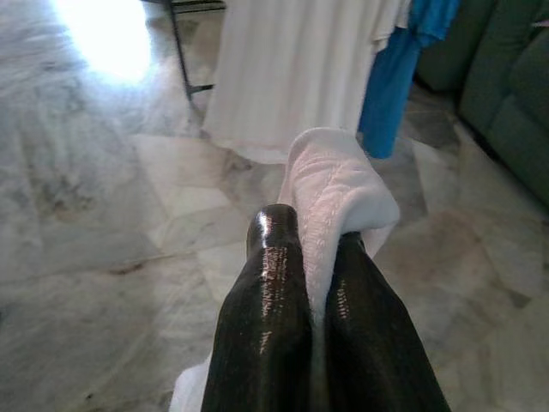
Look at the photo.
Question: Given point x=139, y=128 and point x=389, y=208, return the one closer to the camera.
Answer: point x=389, y=208

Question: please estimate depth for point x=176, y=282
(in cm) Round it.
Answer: 83 cm

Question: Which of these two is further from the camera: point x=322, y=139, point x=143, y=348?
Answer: point x=143, y=348

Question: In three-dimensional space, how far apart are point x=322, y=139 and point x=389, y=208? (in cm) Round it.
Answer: 3 cm

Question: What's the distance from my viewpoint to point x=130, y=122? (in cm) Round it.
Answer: 117 cm

